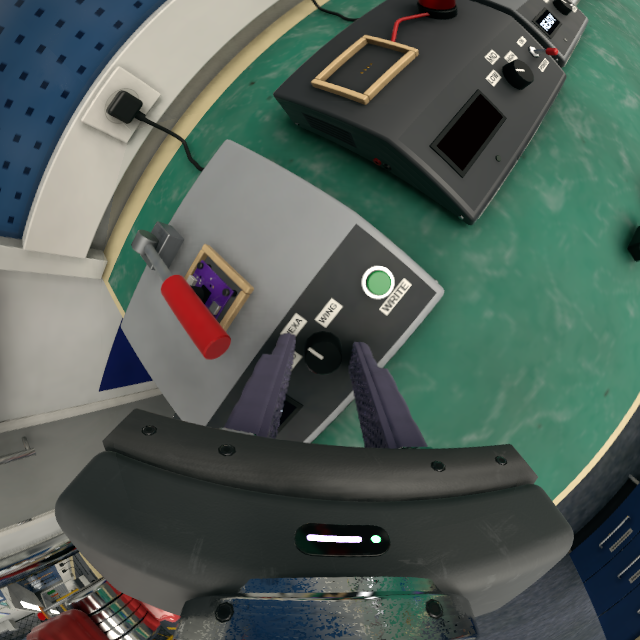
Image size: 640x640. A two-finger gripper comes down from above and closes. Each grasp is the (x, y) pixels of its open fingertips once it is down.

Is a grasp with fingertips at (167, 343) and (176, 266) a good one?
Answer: No

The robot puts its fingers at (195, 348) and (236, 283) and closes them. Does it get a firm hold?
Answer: Yes

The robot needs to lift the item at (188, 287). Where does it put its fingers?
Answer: [[183, 273], [241, 362]]

